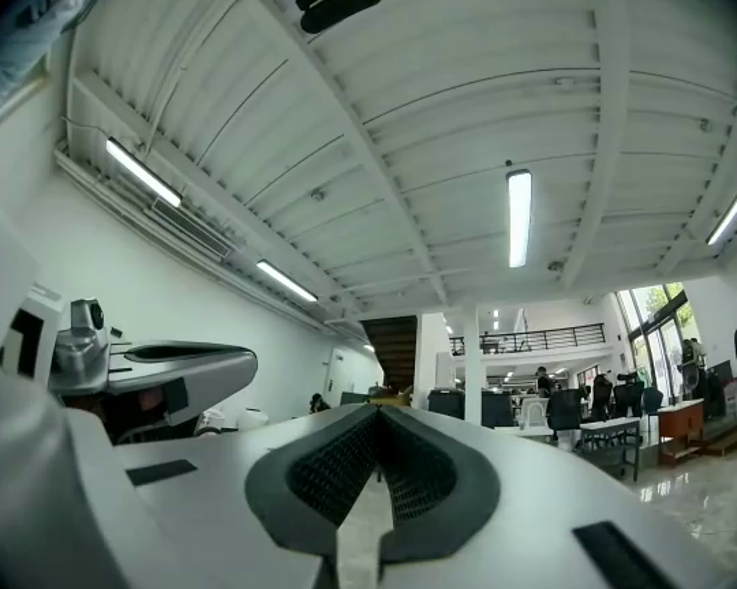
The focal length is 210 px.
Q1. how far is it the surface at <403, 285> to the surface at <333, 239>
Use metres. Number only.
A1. 1.46

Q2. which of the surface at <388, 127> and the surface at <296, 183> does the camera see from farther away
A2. surface at <296, 183>

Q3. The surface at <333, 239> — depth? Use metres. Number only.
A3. 2.69

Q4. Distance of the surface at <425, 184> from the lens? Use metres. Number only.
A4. 1.79

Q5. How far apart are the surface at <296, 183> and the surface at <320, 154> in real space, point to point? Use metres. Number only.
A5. 0.44

